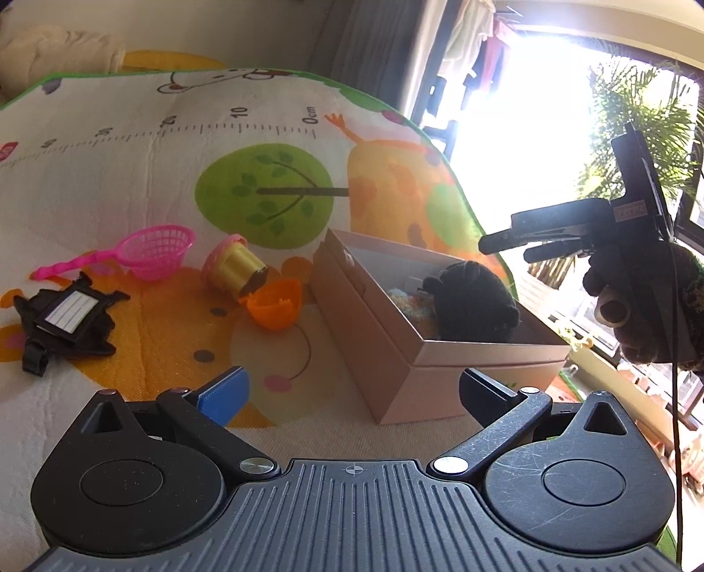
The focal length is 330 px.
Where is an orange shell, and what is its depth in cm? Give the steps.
Pixel: (277, 303)
Endpoints: (265, 284), (293, 325)
Size in the image = √((293 − 265)² + (325 − 284)²) = 50 px
True size ≈ 4.2 cm
Distance = focal length × true size ÷ size in the image = 330 × 4.2 ÷ 50 = 27.7 cm
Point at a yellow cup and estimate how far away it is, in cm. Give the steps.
Pixel: (233, 268)
Endpoints: (214, 287), (253, 253)
Size in the image = √((253 − 214)² + (287 − 253)²) = 52 px
True size ≈ 4.5 cm
Distance = focal length × true size ÷ size in the image = 330 × 4.5 ÷ 52 = 28.6 cm
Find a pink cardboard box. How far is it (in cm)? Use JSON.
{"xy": [396, 352], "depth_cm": 20.0}
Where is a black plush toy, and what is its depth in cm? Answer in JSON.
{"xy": [475, 303], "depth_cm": 26.6}
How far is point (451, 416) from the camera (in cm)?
22.4
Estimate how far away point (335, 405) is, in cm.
20.7
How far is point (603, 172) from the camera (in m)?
1.378
